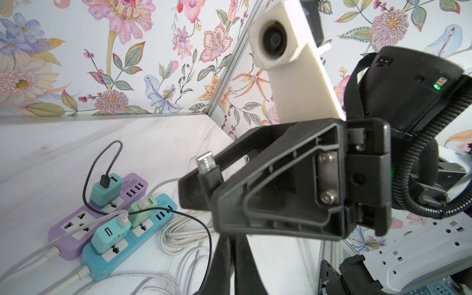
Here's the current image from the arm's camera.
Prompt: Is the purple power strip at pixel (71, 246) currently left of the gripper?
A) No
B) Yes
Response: B

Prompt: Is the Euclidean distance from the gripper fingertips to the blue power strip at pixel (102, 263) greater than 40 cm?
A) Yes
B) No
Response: B

